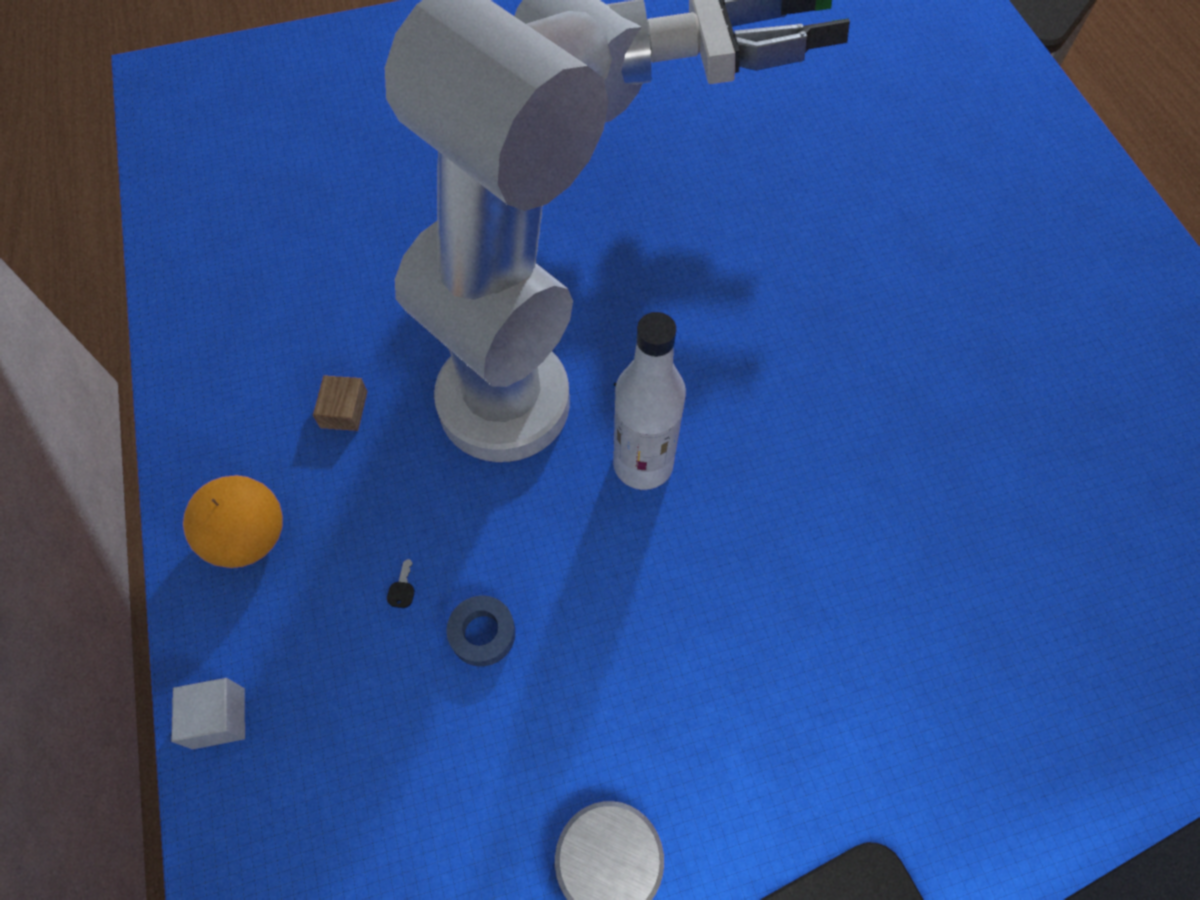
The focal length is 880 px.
Measured in 3D, the distance from the block @ (340, 403) to the cube @ (208, 713) is 30.9 centimetres.
The camera is separated from the block @ (340, 403) by 87.0 centimetres.
The depth of the can @ (609, 854) is 67.9 centimetres.
The z-distance from the camera to the cube @ (208, 713) is 71.9 centimetres.
Between pixel (1035, 330) and pixel (645, 613), the distance is 52.9 centimetres.
Weighing pixel (1001, 507) against pixel (657, 866) for camera distance, the nearer is pixel (657, 866).
The z-distance from the camera to pixel (853, 759) is 74.4 centimetres.
